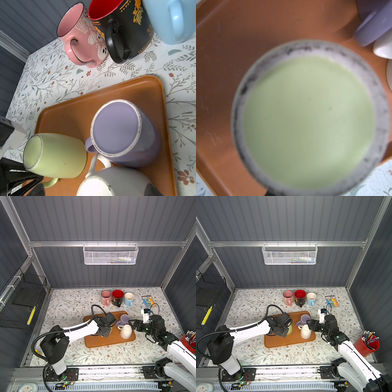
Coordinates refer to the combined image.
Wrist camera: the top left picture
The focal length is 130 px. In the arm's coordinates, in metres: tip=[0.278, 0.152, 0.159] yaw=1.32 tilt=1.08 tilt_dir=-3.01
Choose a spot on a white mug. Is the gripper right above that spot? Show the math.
White mug: at (127, 184)
Spot straight below the gripper: (126, 190)
Gap right in the picture: about -0.002 m
Gap up in the picture: about 0.006 m
Picture right, in the arm's axes = (cos(yaw), sin(yaw)) = (cos(1.32), sin(1.32)) = (0.248, 0.969)
Picture up, in the arm's axes = (-sin(yaw), cos(yaw)) = (-0.969, 0.248)
Move = gap right * picture right + gap up * picture up = -0.002 * (0.248, 0.969) + 0.006 * (-0.969, 0.248) = (-0.006, 0.000) m
Goal = tip + move = (0.278, 0.152) + (-0.006, 0.000) = (0.272, 0.152) m
Length of the move = sqrt((-0.006)^2 + 0.000^2) = 0.006 m
Lined up (within 0.02 m)? 0.006 < 0.02, so yes
